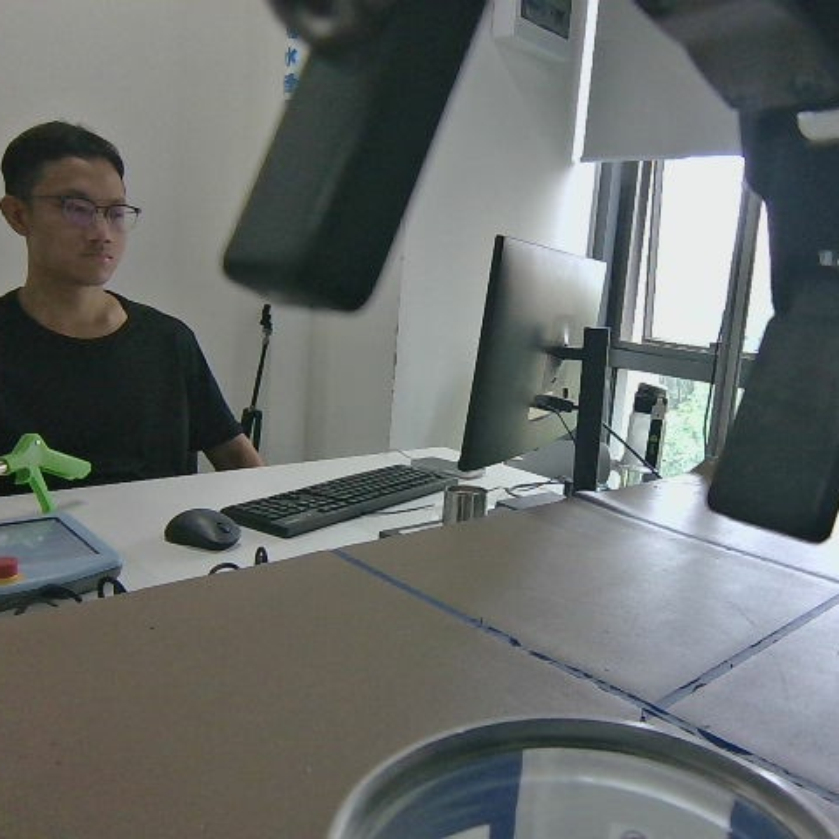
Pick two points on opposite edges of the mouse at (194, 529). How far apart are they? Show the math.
Actual size ≈ 9.5 cm
Endpoints: (165, 529), (238, 529)
Apparent size = 238 - 165 = 73 px
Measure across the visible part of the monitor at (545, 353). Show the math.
Actual size ≈ 30.9 cm
Endpoints: (530, 449), (562, 252)
Apparent size = √((562 - 530)² + (449 - 252)²) = 200 px
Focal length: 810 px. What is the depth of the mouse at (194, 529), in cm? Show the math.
Depth = focal length × actual size / apparent size = 810 × 9.5 / 73 = 105.4 cm
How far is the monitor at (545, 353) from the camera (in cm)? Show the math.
Depth = focal length × actual size / apparent size = 810 × 30.9 / 200 = 125.1 cm
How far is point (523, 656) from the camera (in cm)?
64.3
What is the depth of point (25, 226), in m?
1.353
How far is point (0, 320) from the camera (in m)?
1.364
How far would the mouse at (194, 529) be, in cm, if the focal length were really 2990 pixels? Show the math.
Depth = focal length × actual size / apparent size = 2990 × 9.5 / 73 = 389.1 cm
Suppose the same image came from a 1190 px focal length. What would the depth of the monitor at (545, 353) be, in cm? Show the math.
Depth = focal length × actual size / apparent size = 1190 × 30.9 / 200 = 183.9 cm
